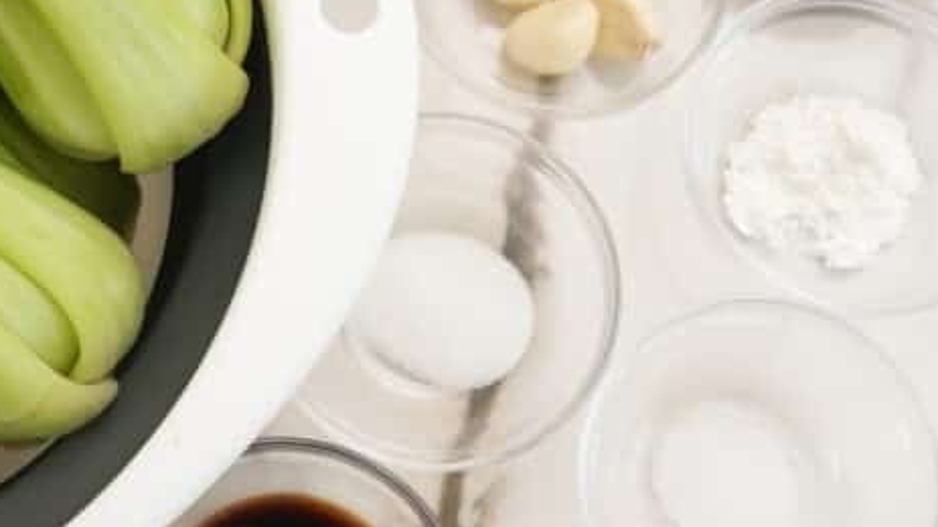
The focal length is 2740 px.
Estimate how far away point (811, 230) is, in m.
0.665
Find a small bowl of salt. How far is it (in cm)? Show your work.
Location: (475, 309)
Edges: (404, 463), (545, 151)
Apparent size = sqrt((545 - 404)^2 + (463 - 151)^2) = 342 px
Physical size ≈ 8.2 cm
Distance = focal length * physical size / apparent size = 2740 * 8.2 / 342 = 65.7 cm
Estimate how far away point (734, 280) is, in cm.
66.1
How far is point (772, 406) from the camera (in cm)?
66.8
